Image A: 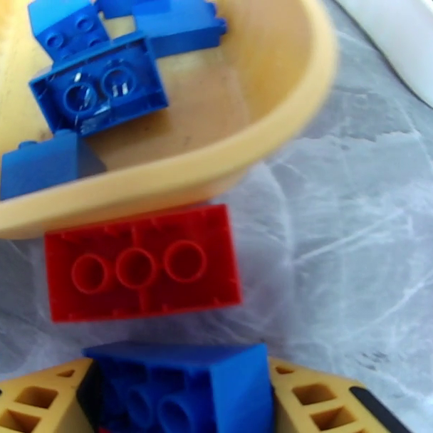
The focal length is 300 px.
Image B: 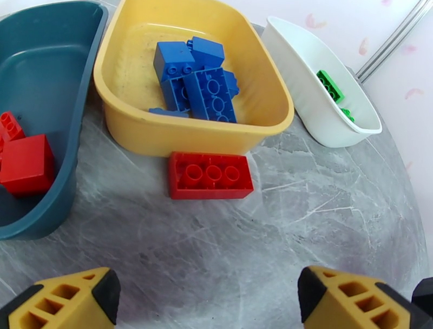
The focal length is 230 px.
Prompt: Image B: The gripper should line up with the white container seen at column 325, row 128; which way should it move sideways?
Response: right

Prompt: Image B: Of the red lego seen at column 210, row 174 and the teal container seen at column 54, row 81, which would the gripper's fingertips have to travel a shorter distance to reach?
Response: the red lego

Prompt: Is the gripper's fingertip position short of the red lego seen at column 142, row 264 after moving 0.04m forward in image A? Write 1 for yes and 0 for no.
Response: 0

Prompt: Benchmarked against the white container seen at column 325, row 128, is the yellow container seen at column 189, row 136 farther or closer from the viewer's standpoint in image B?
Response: closer

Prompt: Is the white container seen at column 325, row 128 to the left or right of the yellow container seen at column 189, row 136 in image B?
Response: right

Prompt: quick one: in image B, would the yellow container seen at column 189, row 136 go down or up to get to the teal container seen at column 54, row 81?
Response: up

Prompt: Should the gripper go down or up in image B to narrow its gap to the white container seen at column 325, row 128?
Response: up

